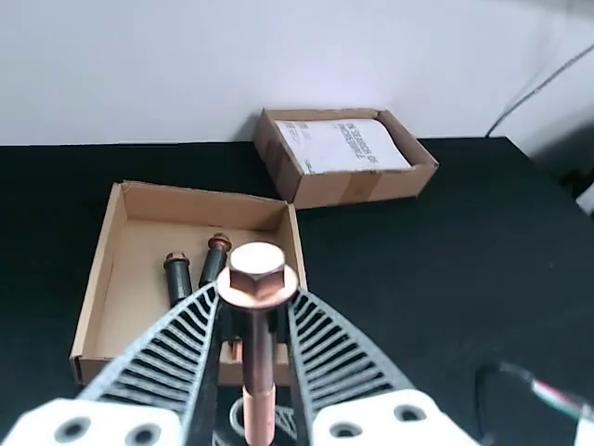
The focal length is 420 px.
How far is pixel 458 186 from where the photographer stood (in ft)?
1.844

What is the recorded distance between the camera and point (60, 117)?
1.294ft

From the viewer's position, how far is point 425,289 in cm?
41.4

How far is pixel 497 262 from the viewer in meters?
0.474

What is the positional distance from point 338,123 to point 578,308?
33.2 centimetres

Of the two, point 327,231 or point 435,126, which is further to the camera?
point 435,126

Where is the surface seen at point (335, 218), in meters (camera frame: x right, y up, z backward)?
(0.050, -0.002, -0.447)

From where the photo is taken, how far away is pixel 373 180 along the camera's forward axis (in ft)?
1.497

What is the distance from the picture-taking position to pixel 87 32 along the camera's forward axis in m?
0.348

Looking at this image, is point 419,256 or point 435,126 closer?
point 419,256

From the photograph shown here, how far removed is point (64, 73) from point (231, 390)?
29.7 centimetres

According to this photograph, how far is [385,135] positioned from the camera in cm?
50.5

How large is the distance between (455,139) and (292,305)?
618 millimetres

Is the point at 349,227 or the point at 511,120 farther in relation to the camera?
the point at 511,120

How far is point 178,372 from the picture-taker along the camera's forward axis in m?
0.083

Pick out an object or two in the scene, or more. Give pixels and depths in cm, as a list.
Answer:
- copper-coloured bolt [257,280]: 10.5 cm
- open cardboard box [94,308]: 29.0 cm

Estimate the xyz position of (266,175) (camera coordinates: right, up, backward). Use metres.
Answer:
(-0.024, 0.047, -0.472)

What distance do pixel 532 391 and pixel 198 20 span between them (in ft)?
1.435
